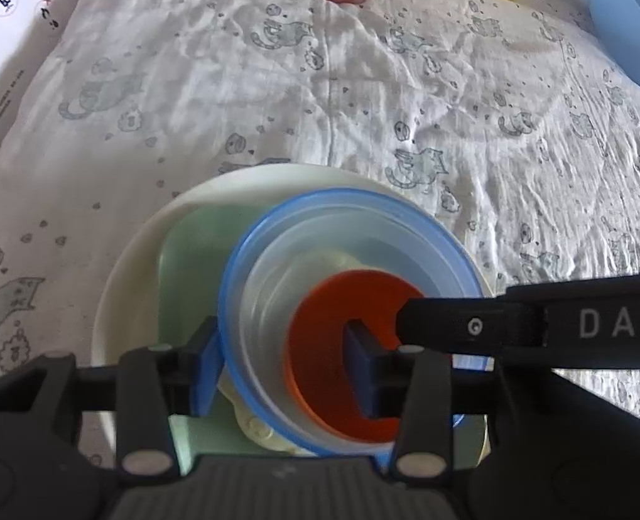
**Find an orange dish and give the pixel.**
(x=323, y=353)

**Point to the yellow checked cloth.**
I can't see the yellow checked cloth here.

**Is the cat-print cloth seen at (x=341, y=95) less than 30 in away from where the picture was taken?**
yes

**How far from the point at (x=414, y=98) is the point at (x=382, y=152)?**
2.2 in

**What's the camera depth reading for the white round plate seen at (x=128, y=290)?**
7.2 in

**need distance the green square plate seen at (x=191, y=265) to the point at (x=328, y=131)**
4.7 in

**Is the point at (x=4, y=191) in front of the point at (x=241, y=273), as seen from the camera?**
no

